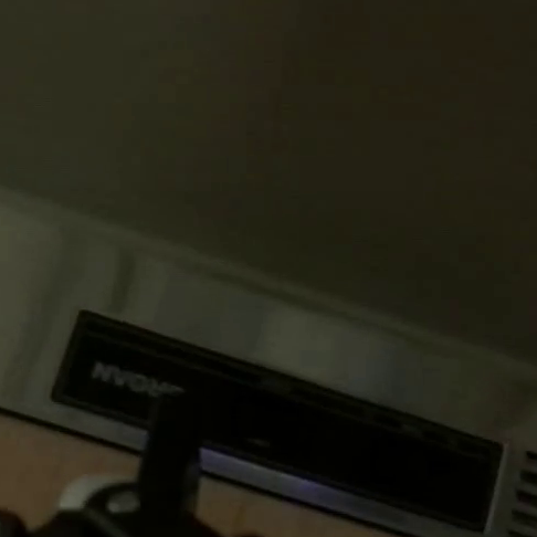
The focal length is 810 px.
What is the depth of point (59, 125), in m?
0.228
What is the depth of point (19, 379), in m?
0.257
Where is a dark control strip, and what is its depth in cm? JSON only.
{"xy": [318, 441], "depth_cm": 26.9}
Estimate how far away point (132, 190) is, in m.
0.248
